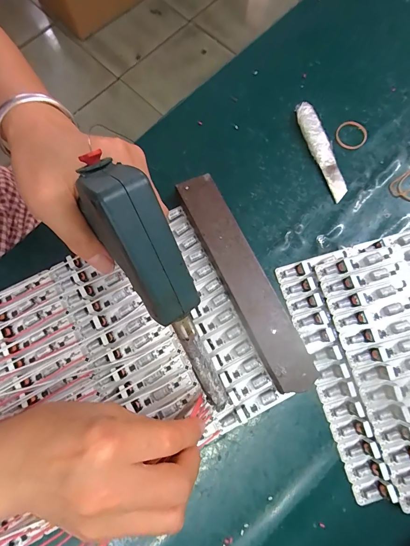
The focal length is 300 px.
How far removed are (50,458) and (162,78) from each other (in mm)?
1556

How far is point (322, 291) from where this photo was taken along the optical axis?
265mm

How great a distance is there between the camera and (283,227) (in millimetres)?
288

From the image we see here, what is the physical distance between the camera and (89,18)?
1.177m

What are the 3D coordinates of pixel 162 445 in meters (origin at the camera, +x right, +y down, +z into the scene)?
(-0.026, 0.105, 0.185)

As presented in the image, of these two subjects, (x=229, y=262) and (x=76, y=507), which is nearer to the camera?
(x=76, y=507)

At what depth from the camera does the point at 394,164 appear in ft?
0.994

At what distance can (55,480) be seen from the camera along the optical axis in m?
0.167

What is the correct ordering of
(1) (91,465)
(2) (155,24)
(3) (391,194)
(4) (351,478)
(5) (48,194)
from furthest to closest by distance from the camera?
(2) (155,24) → (3) (391,194) → (4) (351,478) → (5) (48,194) → (1) (91,465)

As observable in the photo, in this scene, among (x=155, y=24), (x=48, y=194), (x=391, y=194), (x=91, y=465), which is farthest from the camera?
(x=155, y=24)

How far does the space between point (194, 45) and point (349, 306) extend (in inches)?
56.57

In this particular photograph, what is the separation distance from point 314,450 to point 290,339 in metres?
0.090

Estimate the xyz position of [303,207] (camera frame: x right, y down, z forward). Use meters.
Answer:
(0.094, -0.062, 0.291)

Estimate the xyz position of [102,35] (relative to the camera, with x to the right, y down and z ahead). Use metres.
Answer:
(-0.412, -0.953, 1.220)

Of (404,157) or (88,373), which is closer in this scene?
(88,373)

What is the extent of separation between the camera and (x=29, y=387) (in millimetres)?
243

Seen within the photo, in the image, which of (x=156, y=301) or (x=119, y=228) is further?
(x=156, y=301)

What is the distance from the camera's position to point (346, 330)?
0.253 meters

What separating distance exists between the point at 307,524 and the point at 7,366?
0.868 ft

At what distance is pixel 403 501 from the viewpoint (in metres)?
0.224

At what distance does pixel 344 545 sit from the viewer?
0.226 metres

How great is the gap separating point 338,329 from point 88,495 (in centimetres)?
21.0

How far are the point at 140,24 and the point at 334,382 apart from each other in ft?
5.413
